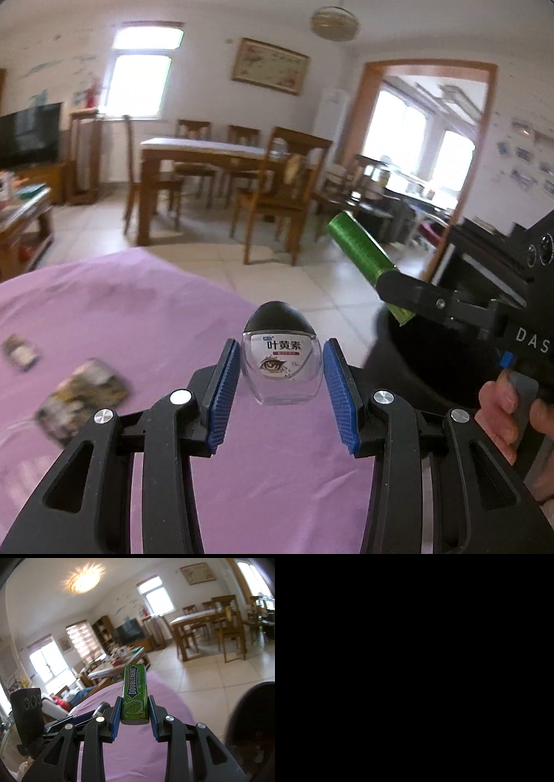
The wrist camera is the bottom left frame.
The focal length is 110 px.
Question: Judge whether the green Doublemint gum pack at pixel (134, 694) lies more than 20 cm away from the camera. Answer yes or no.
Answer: no

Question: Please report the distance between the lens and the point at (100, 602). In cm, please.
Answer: around 369.2 cm

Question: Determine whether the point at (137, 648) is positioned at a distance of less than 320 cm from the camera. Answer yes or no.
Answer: yes

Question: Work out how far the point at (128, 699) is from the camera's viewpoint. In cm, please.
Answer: around 11.5 cm

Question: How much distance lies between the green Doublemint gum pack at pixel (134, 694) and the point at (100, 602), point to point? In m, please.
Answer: around 4.966 m

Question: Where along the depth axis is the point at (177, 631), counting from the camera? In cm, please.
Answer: around 169.4 cm

